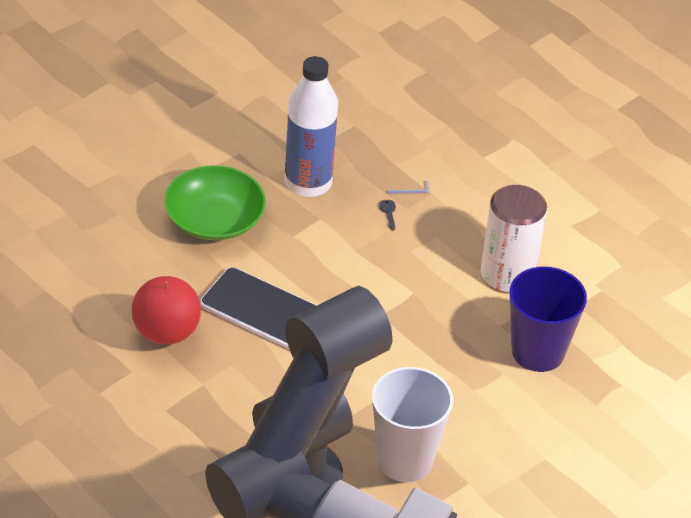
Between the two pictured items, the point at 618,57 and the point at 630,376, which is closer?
the point at 630,376

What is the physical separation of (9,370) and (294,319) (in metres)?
0.49

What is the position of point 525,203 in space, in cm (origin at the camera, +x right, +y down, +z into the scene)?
(20.8, -6.4, 278.0)

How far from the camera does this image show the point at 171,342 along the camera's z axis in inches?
107.58

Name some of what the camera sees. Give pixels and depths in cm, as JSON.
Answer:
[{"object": "can", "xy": [512, 235], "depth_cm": 277.4}, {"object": "key", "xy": [389, 210], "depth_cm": 292.7}]

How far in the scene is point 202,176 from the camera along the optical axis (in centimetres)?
292.6

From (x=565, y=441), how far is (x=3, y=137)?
811 mm

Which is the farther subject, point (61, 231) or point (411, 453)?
point (61, 231)

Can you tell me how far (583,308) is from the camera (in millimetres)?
2703

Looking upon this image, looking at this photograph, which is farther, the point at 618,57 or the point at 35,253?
the point at 618,57

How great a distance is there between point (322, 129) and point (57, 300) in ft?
1.23

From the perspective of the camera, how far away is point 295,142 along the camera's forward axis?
2884 mm

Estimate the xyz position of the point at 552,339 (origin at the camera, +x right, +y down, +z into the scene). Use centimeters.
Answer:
(23.3, 9.1, 271.1)

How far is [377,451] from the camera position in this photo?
2.63 m

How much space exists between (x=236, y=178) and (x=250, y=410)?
13.85 inches

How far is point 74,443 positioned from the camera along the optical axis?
2.65 metres

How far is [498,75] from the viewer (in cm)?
311.5

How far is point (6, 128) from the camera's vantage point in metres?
2.99
